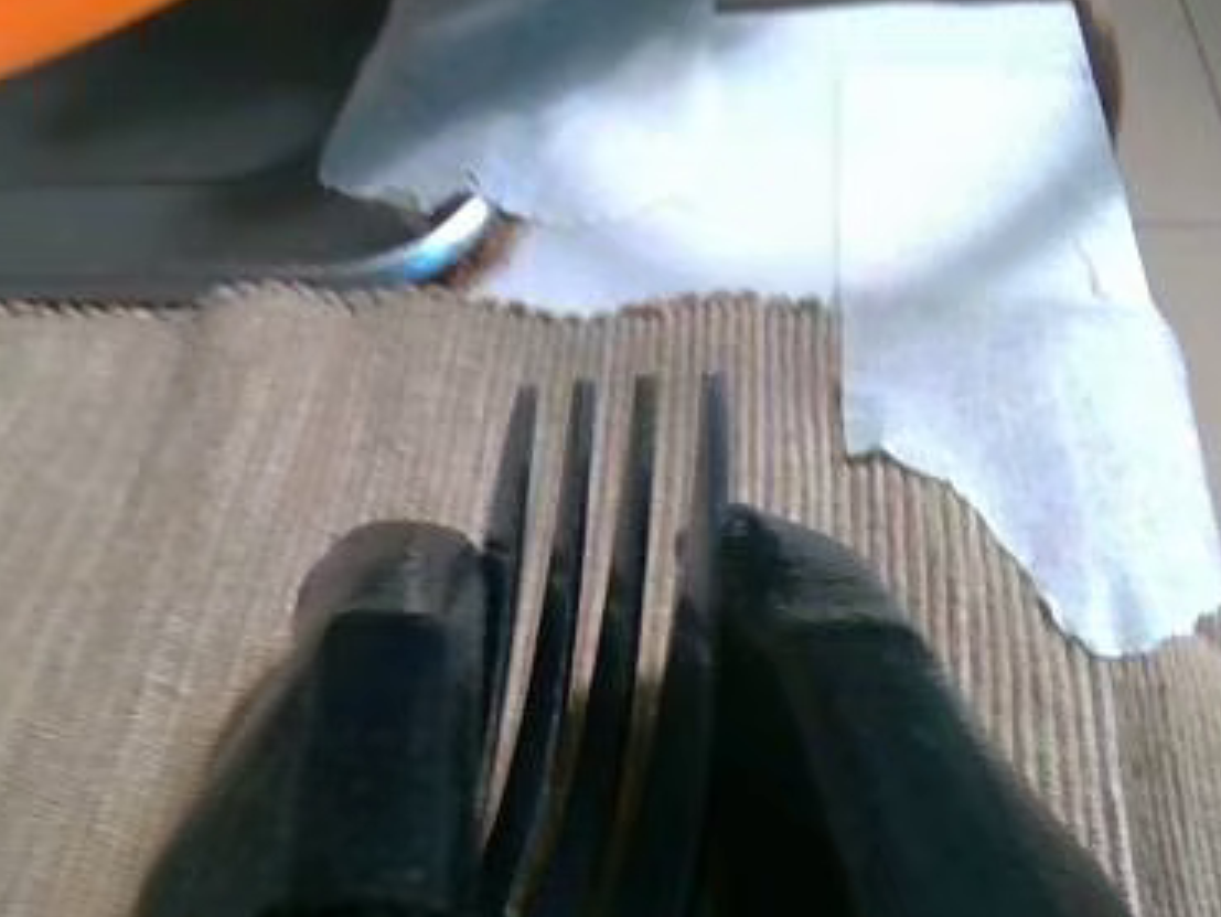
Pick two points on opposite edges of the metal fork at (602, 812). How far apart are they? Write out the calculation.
Actual size ≈ 1.5 cm
Endpoints: (503, 801), (704, 824)
Apparent size = √((704 - 503)² + (824 - 801)²) = 202 px
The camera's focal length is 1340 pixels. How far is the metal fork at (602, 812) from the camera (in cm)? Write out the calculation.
Depth = focal length × actual size / apparent size = 1340 × 1.5 / 202 = 10.0 cm
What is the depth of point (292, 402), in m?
0.140
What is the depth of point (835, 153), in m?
0.155
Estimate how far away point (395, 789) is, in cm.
6.8
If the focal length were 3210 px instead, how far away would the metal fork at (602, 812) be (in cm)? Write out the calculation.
Depth = focal length × actual size / apparent size = 3210 × 1.5 / 202 = 23.8 cm
